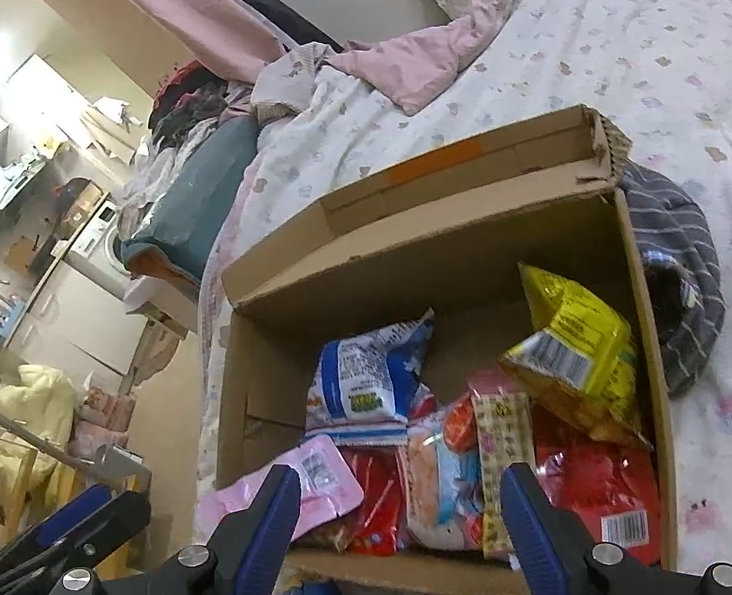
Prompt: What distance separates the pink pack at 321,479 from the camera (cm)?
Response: Approximately 26.4cm.

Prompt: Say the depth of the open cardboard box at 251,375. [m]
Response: Roughly 0.322m from the viewpoint.

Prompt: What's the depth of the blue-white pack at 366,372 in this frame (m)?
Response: It's about 0.261m away.

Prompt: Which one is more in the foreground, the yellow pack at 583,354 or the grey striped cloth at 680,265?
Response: The yellow pack sits closer.

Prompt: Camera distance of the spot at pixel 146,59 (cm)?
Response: Maybe 128.9cm.

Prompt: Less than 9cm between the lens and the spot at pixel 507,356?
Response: No.

